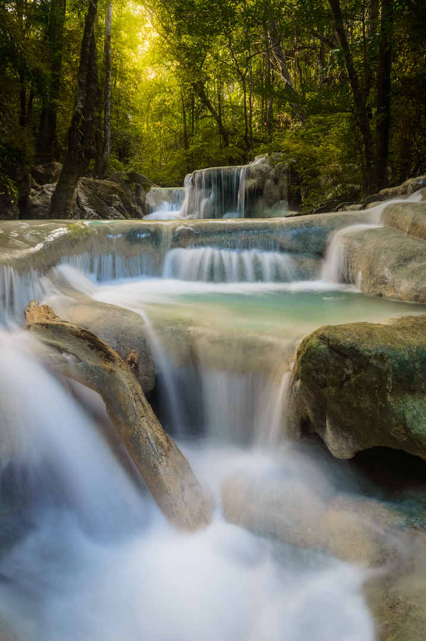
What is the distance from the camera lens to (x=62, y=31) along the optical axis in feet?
35.3

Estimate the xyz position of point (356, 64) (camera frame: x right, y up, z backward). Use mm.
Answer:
(3058, 5465, -7859)

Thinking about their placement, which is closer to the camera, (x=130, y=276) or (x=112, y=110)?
(x=130, y=276)

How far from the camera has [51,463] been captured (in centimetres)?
238

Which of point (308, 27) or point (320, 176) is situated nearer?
point (308, 27)

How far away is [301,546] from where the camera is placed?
217 centimetres

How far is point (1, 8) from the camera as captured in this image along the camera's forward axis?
7625 millimetres

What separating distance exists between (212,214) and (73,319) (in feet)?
30.3

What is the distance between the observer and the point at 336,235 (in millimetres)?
5410

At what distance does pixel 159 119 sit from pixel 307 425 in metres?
20.9

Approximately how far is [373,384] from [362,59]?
830 centimetres

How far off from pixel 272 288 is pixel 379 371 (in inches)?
121

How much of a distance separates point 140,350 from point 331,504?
1951 mm

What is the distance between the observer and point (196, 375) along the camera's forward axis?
3318 millimetres

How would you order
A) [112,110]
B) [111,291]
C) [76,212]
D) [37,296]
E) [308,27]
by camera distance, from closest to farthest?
1. [37,296]
2. [111,291]
3. [308,27]
4. [76,212]
5. [112,110]

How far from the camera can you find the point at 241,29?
1228 cm

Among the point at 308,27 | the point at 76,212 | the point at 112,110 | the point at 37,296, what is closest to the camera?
the point at 37,296

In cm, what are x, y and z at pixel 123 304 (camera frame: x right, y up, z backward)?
(-101, 18, -413)

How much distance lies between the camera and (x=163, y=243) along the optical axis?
5.88m

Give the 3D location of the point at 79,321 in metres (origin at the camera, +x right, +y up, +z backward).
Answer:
(-1.24, -0.01, -3.42)

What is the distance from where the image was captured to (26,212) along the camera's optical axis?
946 cm

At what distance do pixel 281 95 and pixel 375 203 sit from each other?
3.24 m

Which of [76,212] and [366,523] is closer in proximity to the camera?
[366,523]
